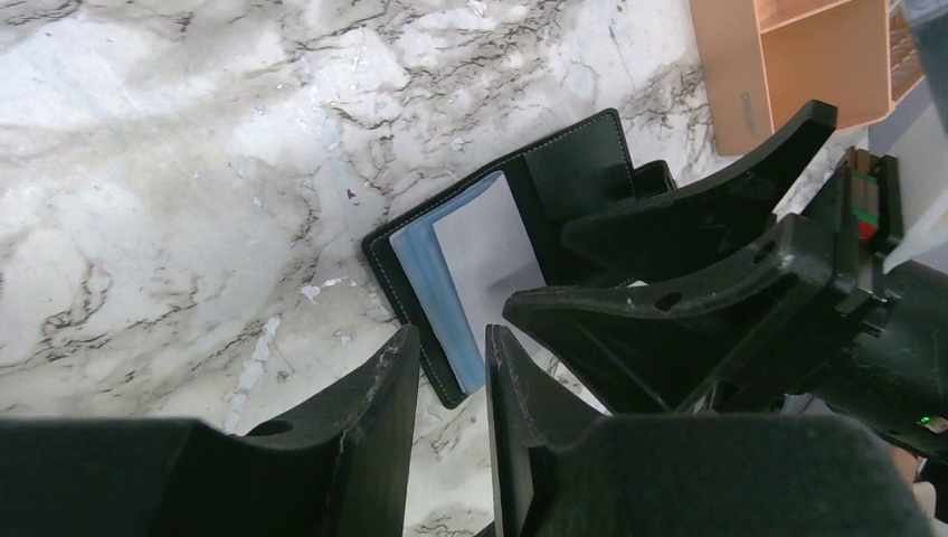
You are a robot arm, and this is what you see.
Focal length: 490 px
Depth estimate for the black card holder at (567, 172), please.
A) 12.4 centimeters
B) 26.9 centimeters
B
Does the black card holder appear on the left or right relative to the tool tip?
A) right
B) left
A
